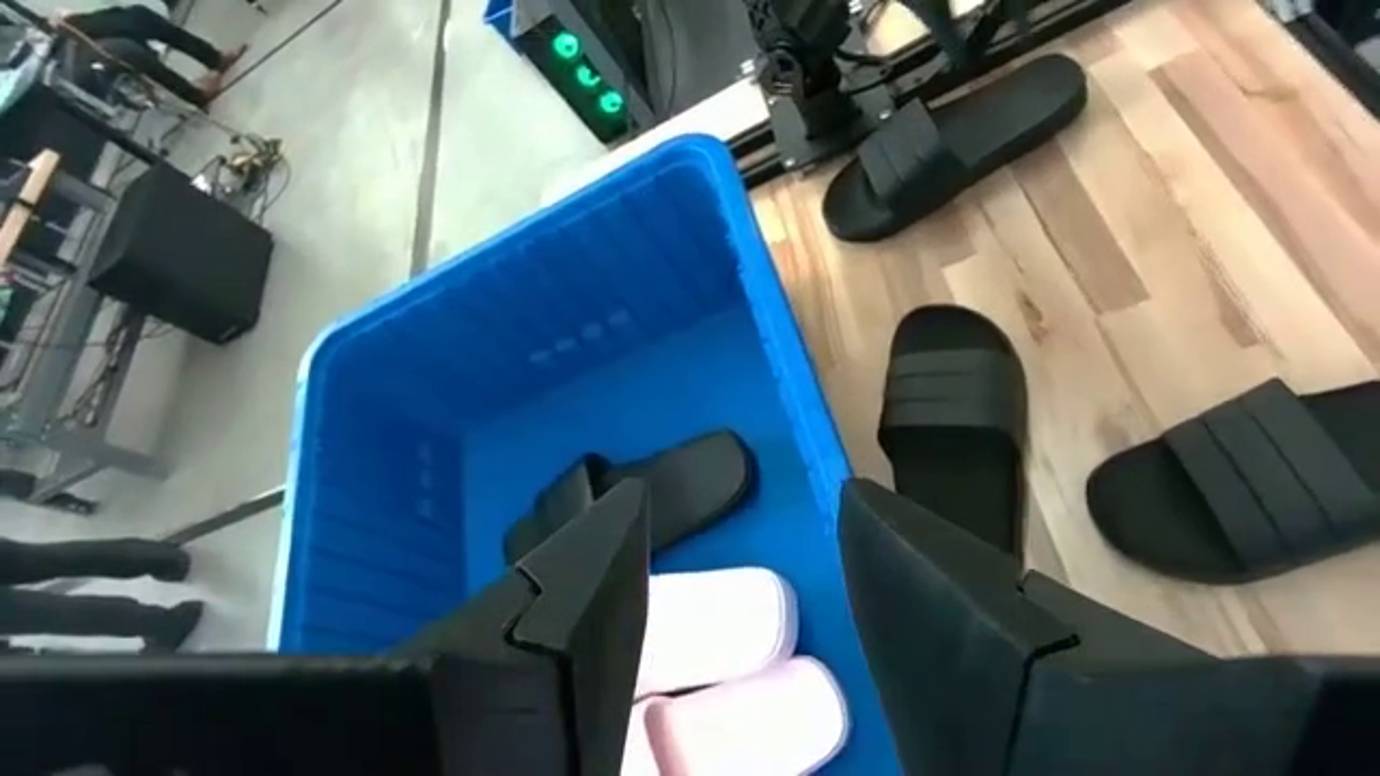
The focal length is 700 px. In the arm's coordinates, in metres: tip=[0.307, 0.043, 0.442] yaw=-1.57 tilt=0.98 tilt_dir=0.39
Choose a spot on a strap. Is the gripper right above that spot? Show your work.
Strap: pixel (1290, 499)
Spot straight below the gripper: (1058, 727)
Error right in the image ≈ 0.153 m
Error up in the image ≈ 0.110 m
Image right, in the arm's axes = (cos(yaw), sin(yaw)) = (cos(-1.57), sin(-1.57)) = (0.001, -1.000)
Image up, in the arm's axes = (-sin(yaw), cos(yaw)) = (1.000, 0.001)
Move = error right × image right + error up × image up = 0.153 × (0.001, -1.000) + 0.110 × (1.000, 0.001) = (0.110, -0.153) m
Goal = tip + move = (0.307, 0.043) + (0.110, -0.153) = (0.417, -0.110) m
Distance to move = √(0.110² + (-0.153)²) = 0.188 m
Lined up (within 0.02 m)? 0.188 ≥ 0.02, so no
